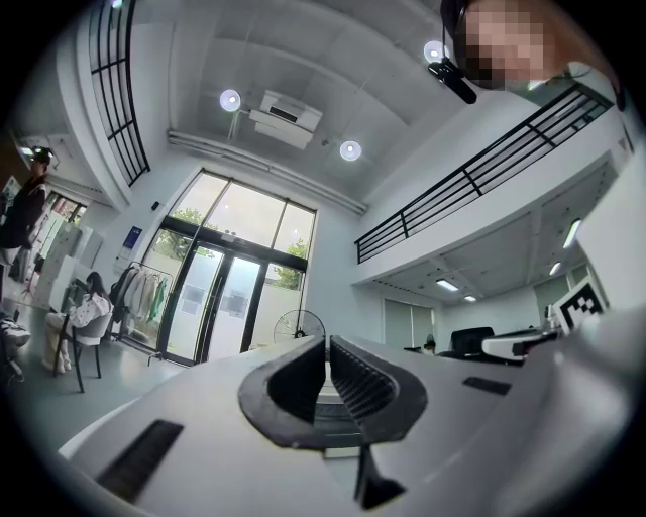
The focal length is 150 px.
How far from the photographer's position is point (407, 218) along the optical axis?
117.52 inches

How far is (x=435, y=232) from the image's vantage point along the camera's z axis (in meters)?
2.132

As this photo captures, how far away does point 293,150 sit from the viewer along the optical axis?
157.79 inches

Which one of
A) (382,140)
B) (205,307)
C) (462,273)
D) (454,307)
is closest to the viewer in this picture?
(205,307)

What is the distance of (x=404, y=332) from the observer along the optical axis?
4.180 m

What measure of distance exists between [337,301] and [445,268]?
95.96 inches

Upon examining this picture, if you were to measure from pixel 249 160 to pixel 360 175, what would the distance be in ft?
11.140

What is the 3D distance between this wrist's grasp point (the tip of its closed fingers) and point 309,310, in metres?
3.129

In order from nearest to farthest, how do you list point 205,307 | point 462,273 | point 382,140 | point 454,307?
point 205,307
point 462,273
point 382,140
point 454,307

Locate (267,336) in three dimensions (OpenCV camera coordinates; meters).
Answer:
(-1.115, 1.560, 2.715)

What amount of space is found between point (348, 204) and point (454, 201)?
9.621ft

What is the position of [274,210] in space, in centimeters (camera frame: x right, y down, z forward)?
(-135.1, -130.0, 387.4)

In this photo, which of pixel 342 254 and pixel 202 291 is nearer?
pixel 202 291

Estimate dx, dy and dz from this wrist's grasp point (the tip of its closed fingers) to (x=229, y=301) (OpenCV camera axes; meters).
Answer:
(-1.863, 0.791, 2.526)

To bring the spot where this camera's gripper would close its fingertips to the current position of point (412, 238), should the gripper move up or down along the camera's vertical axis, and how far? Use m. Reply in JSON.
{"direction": "up", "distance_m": 0.416}

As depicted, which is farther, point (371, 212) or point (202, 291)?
point (371, 212)

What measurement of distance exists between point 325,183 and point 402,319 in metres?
4.977

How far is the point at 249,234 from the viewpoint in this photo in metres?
3.309

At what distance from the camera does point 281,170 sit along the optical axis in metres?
3.636

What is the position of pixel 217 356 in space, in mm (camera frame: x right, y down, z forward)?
(-1960, 1815, 2151)

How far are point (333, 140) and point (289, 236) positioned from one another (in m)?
3.058

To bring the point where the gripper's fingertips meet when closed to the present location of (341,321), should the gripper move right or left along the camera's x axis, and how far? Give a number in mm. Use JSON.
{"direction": "right", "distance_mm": 392}

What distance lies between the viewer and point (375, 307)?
12.798ft

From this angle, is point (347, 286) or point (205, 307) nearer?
point (205, 307)

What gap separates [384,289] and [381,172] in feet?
11.329

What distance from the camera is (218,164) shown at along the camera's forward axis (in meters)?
3.184

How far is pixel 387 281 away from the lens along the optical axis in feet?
13.455
